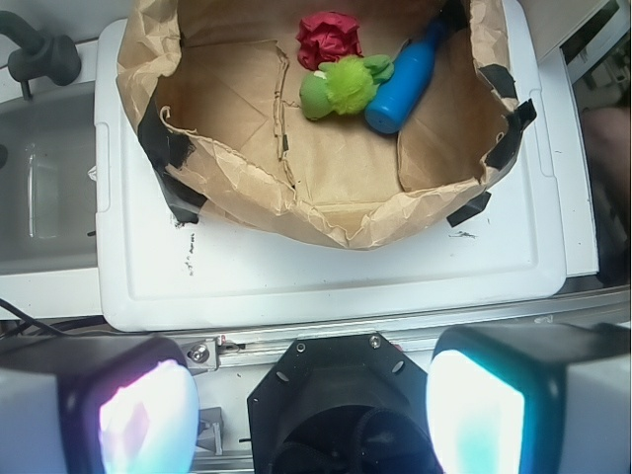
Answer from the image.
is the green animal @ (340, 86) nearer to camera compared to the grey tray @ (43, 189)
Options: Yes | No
Yes
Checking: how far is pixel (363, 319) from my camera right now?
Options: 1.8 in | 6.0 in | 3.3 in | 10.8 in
10.8 in
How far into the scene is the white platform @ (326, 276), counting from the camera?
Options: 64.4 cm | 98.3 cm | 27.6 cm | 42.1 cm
27.6 cm
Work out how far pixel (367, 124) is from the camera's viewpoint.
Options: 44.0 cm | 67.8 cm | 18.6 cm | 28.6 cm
28.6 cm
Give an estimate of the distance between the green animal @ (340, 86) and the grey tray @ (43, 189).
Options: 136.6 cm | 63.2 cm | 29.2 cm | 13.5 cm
29.2 cm
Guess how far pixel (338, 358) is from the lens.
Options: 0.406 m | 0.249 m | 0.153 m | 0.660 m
0.249 m
